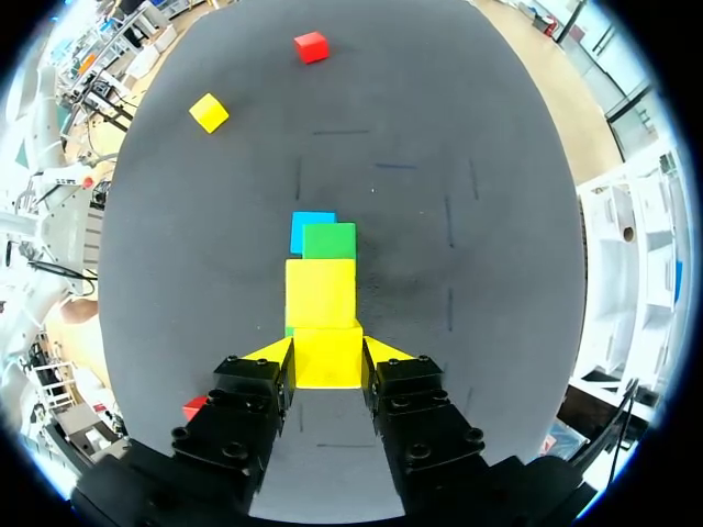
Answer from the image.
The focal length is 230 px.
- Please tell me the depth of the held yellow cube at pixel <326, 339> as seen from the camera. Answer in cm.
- roughly 10.5cm
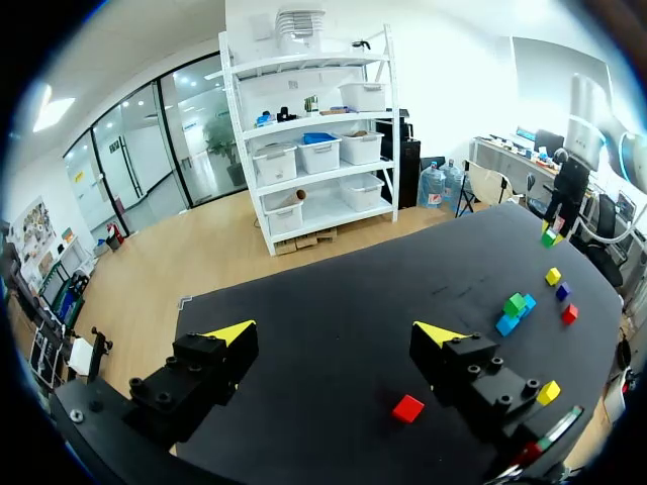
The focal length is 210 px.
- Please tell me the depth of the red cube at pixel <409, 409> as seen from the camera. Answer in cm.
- roughly 19.4cm
